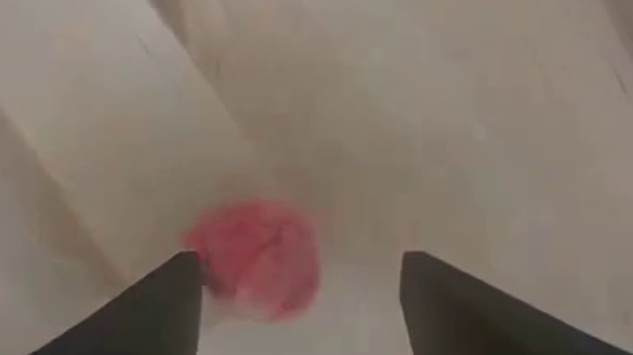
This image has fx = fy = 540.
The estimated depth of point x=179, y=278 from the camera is 8.9 centimeters.
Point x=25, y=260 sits 12.5 centimeters from the camera.
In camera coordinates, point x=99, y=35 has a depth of 11.8 centimeters.
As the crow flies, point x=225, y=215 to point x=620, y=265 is 9.9 centimeters.
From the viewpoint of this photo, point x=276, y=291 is 11.9 centimeters away.
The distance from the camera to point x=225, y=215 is 12.7 centimeters.
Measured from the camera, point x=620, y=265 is 14.1 centimeters away.
